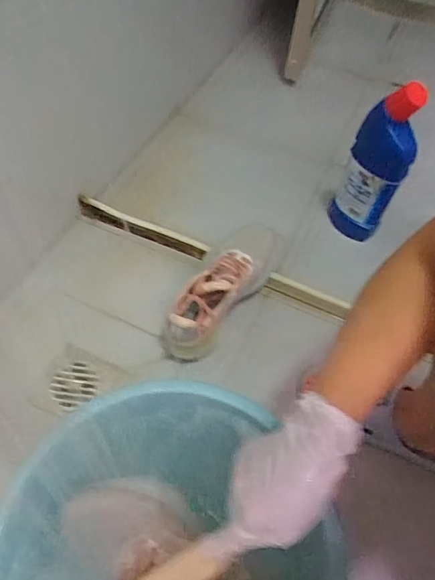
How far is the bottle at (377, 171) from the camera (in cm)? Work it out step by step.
Endpoints: (418, 81), (342, 234)
Real span ≈ 28.6 cm
Span in pixels = √((418 − 342)² + (234 − 81)²) = 171 px
Focal length ≈ 420 px
Distance = focal length × real span ÷ span in pixels = 420 × 28.6 ÷ 171 = 70.2 cm
